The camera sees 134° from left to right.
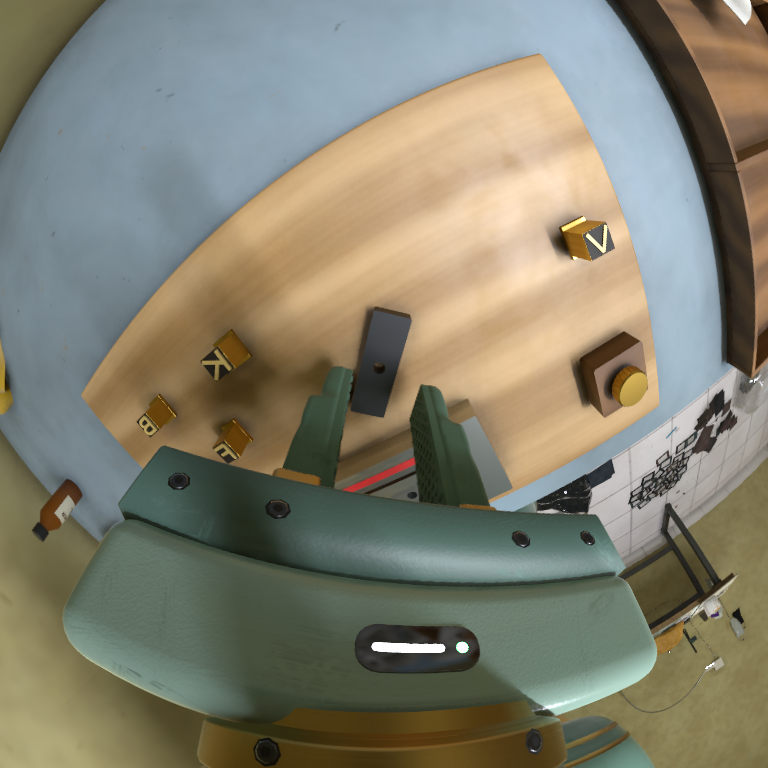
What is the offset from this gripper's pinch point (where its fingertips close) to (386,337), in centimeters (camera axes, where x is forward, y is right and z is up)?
(1.3, 0.2, 2.9)

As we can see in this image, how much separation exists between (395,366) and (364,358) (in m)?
0.02

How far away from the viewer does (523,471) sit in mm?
222

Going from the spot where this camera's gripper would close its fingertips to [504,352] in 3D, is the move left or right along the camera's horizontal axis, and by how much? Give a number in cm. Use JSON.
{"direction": "right", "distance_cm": 7.0}

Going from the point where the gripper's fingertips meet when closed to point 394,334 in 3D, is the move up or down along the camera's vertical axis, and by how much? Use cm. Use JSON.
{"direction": "up", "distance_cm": 3.0}

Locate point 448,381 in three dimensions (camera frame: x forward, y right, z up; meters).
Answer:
(0.187, 0.037, 0.001)

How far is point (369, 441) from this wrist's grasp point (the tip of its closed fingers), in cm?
6.3

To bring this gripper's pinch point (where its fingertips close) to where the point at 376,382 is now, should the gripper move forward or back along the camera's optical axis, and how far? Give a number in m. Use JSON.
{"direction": "forward", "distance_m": 0.025}

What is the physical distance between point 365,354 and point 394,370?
1.8 centimetres

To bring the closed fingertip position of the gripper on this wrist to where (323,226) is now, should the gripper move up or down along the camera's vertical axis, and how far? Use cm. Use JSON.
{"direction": "up", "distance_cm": 8.3}

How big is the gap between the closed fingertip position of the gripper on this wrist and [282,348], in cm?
6.6

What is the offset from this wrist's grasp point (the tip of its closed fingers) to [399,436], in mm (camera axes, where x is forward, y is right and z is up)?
(48, 10, -27)

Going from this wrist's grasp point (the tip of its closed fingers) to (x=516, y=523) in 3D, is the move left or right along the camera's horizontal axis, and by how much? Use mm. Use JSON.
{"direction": "right", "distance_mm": 31}

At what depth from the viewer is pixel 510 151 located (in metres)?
0.13

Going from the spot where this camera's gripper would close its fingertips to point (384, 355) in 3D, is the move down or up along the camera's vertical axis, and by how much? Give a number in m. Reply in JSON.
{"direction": "up", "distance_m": 0.020}

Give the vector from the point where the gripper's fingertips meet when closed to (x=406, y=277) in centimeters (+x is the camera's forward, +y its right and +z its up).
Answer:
(0.7, 1.2, 5.9)

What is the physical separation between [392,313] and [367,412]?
5.9 centimetres

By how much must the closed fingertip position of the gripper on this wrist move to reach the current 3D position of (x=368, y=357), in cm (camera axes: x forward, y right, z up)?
(1.8, -0.7, 1.9)

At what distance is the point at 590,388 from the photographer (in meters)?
0.18

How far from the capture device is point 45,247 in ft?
0.47
